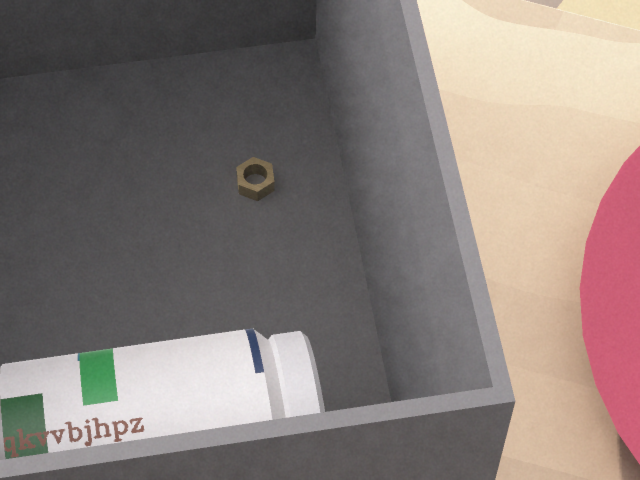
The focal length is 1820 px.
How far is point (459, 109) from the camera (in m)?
0.841
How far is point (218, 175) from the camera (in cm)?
81.7
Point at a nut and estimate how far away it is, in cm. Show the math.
Pixel: (252, 169)
Edge pixels: (253, 157), (257, 200)
Span in pixels = √((257 - 253)² + (200 - 157)²) = 43 px
Actual span ≈ 2.0 cm
Distance from the camera = focal length · actual span / span in pixels = 1820 · 2.0 / 43 = 84.7 cm
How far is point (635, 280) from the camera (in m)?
0.780
